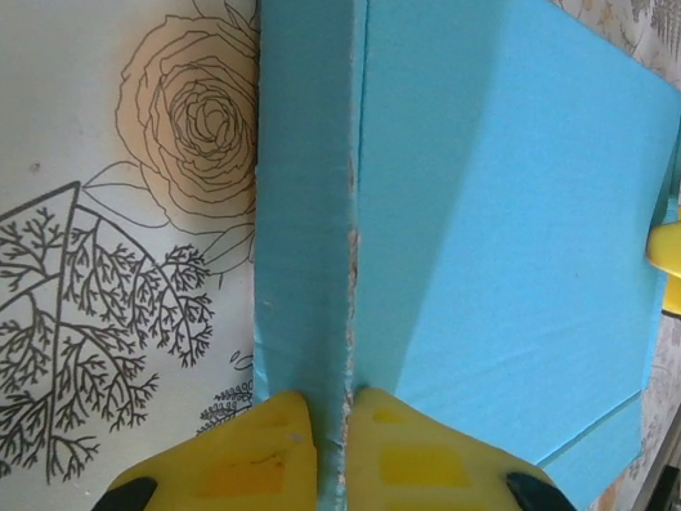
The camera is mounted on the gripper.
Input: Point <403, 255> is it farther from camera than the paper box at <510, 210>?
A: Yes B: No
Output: B
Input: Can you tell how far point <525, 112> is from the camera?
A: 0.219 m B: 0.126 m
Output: B
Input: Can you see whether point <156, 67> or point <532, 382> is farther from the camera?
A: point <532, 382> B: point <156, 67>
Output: A
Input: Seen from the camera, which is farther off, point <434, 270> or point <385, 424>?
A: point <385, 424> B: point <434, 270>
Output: B
